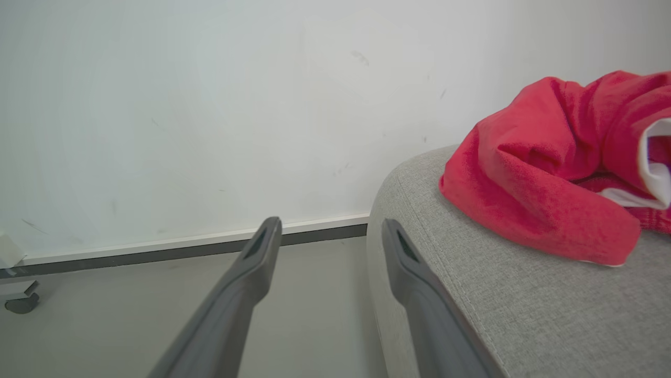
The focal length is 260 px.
The distance from the camera to the seat at (497, 310) is 156 mm.
In this image, the depth of the baseboard at (184, 250) is roughly 699 mm.
Measured from the camera, the surface at (446, 266) is 198 mm away.
The surface at (539, 21) is at a depth of 435 mm.
The depth of the surface at (371, 142) is 554 mm.
Seen from the camera, the surface at (179, 245) lies at a depth of 678 mm.
From where the picture was taken, the surface at (543, 125) is about 167 mm away.
